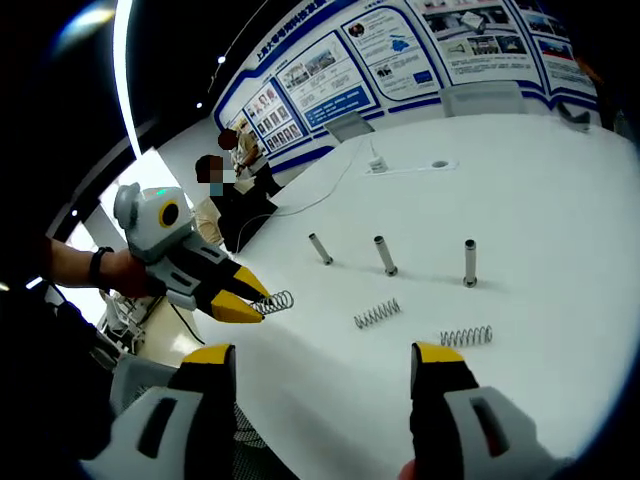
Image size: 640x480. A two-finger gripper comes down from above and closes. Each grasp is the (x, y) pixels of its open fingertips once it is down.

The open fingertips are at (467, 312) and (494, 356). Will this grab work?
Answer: Yes

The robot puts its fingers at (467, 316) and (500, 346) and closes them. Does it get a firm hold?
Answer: Yes

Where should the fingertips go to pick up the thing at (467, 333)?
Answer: [[475, 310], [477, 364]]

